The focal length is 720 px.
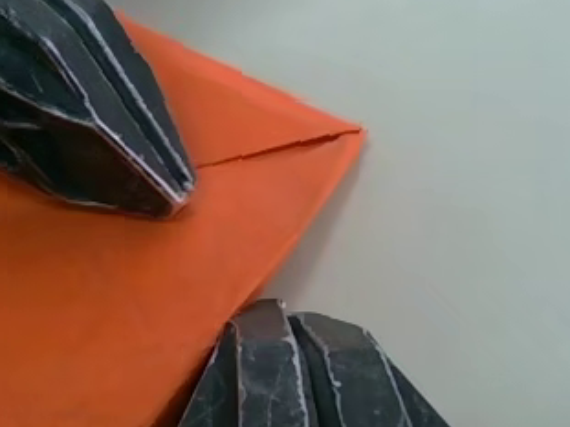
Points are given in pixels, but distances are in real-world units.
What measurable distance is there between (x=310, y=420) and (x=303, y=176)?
2.07 inches

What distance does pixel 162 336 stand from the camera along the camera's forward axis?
93 mm

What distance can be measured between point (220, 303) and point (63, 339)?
0.070ft

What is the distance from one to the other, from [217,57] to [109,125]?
0.128ft

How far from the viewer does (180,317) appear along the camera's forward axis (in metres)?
0.095

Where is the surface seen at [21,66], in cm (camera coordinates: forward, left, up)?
(9.4, 3.5, 1.9)

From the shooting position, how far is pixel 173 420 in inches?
3.43

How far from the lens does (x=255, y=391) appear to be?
0.069 meters

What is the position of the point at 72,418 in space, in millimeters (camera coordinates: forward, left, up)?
(83, 25, -25)

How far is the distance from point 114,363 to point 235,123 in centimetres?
4.4

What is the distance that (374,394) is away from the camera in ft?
0.232

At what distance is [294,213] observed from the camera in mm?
109

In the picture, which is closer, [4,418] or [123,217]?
[4,418]

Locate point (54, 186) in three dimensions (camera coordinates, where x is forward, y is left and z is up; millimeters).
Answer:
(100, 33, 4)

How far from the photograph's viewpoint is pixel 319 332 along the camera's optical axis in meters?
0.082

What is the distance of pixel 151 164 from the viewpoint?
0.101 m

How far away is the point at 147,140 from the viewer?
0.102 metres

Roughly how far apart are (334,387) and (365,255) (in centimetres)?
4.4

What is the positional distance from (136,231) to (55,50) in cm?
2.7

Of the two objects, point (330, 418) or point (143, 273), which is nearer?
point (330, 418)
